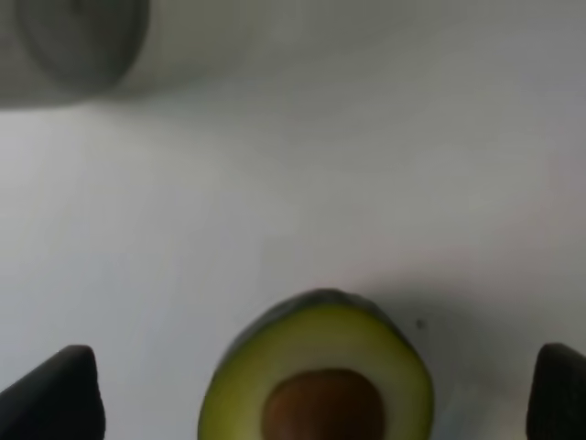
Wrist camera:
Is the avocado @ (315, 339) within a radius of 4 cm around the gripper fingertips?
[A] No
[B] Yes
[B] Yes
